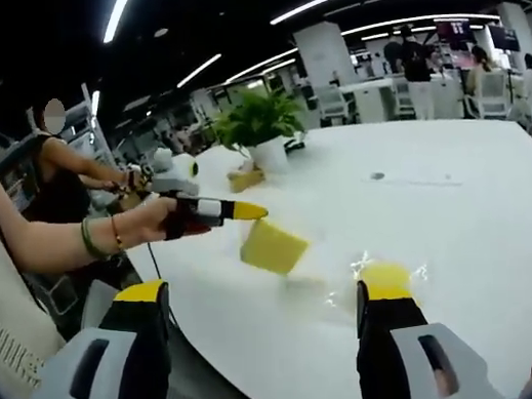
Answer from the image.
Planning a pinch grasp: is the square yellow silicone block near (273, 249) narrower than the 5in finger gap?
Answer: Yes.
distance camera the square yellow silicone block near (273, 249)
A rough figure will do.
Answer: Roughly 12in.
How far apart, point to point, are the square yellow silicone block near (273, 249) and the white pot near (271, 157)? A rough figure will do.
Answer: Roughly 22in.
